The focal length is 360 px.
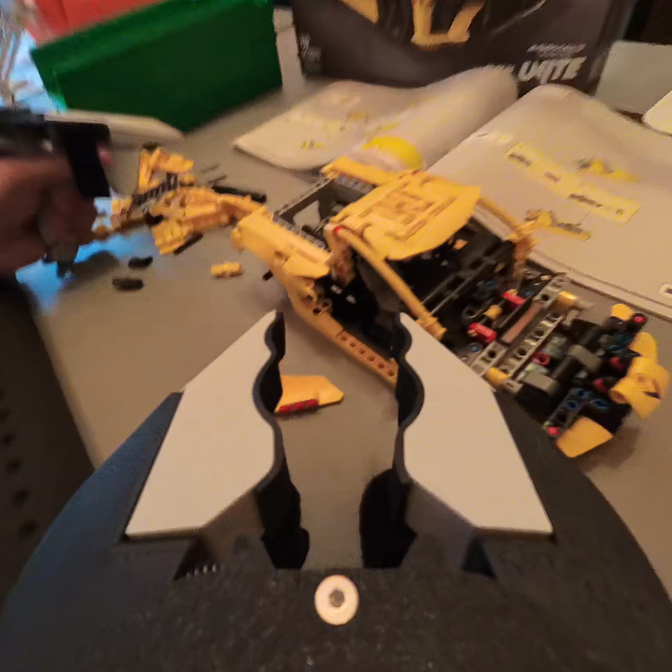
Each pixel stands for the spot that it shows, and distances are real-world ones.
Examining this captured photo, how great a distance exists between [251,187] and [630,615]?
408 mm

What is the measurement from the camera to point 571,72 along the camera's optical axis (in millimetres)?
356

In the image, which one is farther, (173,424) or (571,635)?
(173,424)

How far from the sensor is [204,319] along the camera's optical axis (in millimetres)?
272

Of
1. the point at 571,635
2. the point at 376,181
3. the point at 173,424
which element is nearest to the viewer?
the point at 571,635

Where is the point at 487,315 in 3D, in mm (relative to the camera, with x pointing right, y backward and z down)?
(82, -192, -10)

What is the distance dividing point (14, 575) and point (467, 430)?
211 mm

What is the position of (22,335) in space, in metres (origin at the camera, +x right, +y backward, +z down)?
(-0.238, -0.277, 0.001)

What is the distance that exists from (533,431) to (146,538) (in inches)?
3.17

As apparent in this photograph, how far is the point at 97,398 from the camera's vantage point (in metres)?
0.243

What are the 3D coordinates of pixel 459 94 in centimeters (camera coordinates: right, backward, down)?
(11.6, -34.6, -22.4)

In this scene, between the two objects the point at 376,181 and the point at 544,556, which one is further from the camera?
the point at 376,181

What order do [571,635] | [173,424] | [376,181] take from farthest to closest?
[376,181], [173,424], [571,635]

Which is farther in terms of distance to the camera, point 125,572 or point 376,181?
point 376,181

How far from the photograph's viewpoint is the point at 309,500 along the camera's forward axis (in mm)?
175

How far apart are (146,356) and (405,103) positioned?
1.219 ft

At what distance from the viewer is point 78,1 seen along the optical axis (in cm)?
77.0

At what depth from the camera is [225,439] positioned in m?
0.079

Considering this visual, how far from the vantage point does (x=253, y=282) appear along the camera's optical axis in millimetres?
288

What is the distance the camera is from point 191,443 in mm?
78

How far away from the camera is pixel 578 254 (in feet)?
0.784

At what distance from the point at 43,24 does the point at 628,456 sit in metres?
1.199
